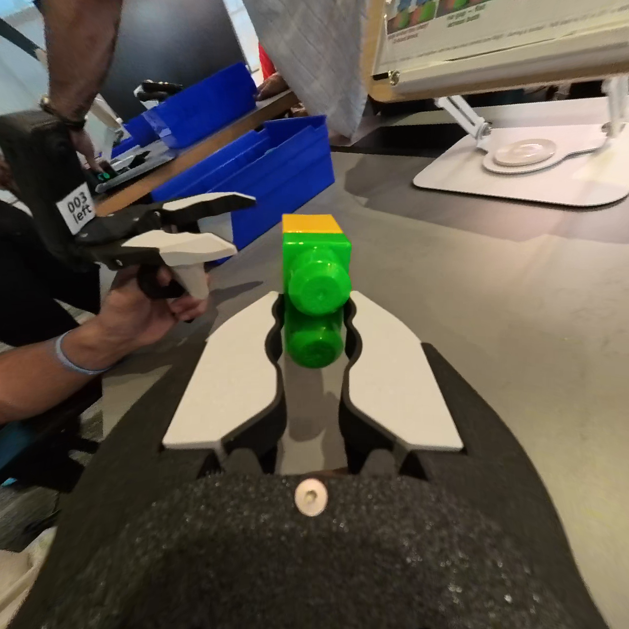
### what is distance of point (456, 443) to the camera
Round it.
6 cm, roughly.

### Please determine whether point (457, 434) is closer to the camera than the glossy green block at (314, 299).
yep

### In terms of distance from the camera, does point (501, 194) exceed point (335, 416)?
yep

